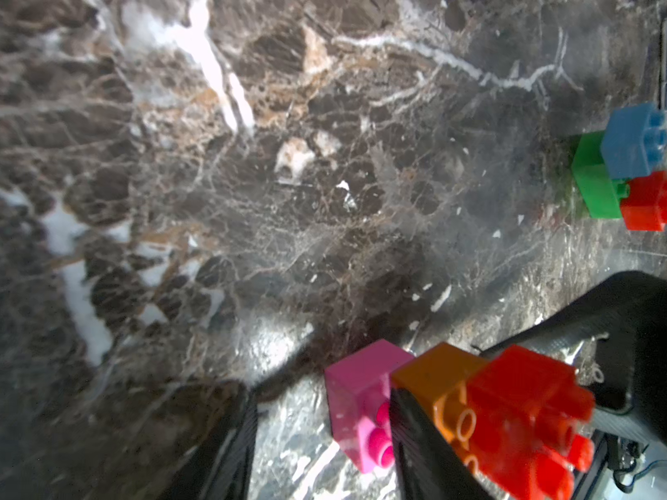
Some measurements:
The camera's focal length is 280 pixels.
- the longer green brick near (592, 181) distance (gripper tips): 10.3in
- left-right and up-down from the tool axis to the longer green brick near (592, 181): Right 8.3in, up 1.2in
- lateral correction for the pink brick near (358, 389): Right 0.5in
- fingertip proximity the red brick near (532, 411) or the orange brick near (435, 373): The orange brick
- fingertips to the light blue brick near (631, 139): Right 7.9in, up 2.4in, forward 4.9in
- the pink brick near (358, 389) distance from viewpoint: 3.8in
